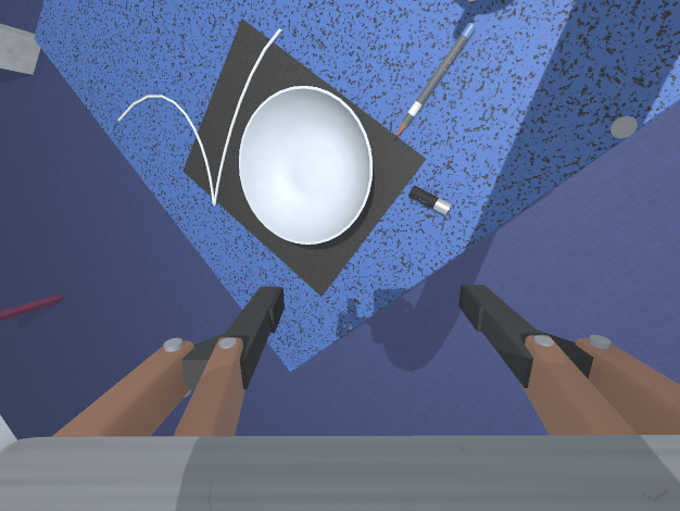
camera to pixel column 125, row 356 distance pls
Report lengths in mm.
2081 mm
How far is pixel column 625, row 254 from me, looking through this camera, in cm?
91.6 cm
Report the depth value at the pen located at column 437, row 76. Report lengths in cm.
34.9 cm
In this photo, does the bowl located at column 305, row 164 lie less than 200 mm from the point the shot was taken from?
no
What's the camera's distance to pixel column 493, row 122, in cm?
34.7 cm
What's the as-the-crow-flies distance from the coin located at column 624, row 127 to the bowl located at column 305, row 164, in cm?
34.4 cm
